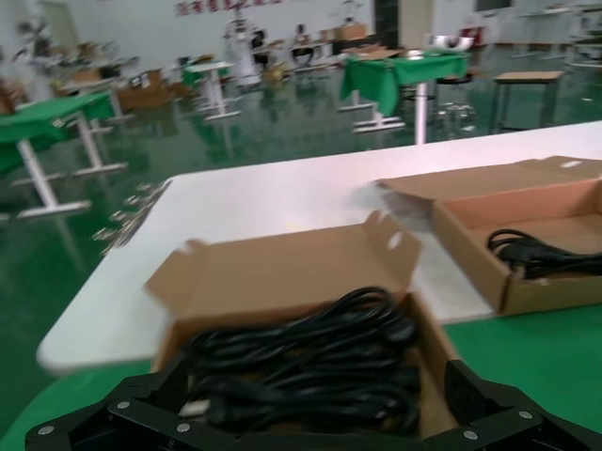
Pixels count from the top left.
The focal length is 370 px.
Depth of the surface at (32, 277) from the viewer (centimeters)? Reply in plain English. Measured from the camera, the surface at (32, 277) is 197.3 centimeters away.
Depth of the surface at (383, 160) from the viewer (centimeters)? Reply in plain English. Measured from the camera, the surface at (383, 160) is 81.8 centimeters away.
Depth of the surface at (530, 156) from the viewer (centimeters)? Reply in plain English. Measured from the camera, the surface at (530, 156) is 73.6 centimeters away.
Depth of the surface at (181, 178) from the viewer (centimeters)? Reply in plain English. Measured from the camera, the surface at (181, 178) is 87.1 centimeters away.
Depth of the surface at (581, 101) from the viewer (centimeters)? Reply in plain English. Measured from the camera, the surface at (581, 101) is 346.5 centimeters away.
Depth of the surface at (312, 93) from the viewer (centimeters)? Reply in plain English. Measured from the camera, the surface at (312, 93) is 564.2 centimeters away.
